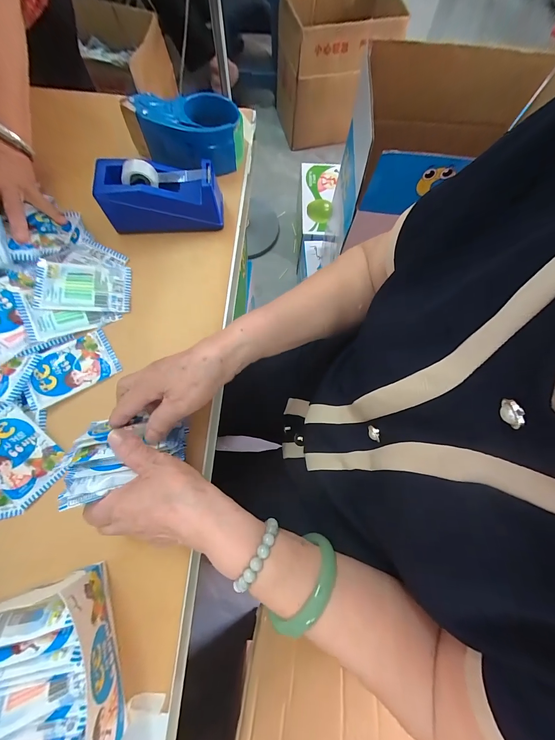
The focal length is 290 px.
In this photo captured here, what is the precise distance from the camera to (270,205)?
45.93 inches

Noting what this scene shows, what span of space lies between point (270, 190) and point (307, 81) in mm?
358

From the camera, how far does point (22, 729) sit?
0.755 ft

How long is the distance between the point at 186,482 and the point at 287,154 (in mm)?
1462

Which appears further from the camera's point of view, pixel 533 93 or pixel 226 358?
pixel 533 93

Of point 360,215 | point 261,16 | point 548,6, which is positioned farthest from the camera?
point 548,6

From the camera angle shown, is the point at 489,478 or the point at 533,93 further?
the point at 533,93

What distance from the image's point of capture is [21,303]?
1.147ft

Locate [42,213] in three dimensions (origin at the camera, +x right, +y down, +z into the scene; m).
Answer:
(-0.318, -0.212, 0.399)

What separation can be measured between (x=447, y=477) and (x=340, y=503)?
124mm

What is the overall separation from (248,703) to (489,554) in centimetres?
43.1

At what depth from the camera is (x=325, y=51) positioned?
956 mm

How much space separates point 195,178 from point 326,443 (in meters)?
0.363

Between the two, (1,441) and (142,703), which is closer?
(142,703)

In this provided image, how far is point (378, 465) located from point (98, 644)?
28.8cm

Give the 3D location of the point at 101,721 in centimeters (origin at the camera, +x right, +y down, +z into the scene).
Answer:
(-14.3, 28.6, 24.0)

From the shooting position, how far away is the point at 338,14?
3.354 feet

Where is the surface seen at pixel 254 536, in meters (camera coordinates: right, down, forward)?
(-0.018, 0.130, 0.229)

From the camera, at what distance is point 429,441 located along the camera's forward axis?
0.213 meters

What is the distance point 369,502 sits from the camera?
0.840 ft

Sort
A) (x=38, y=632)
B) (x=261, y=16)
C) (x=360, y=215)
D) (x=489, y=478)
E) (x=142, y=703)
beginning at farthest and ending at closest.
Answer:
(x=261, y=16), (x=360, y=215), (x=142, y=703), (x=38, y=632), (x=489, y=478)

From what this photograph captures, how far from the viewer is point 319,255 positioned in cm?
90.5

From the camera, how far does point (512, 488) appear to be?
0.165m
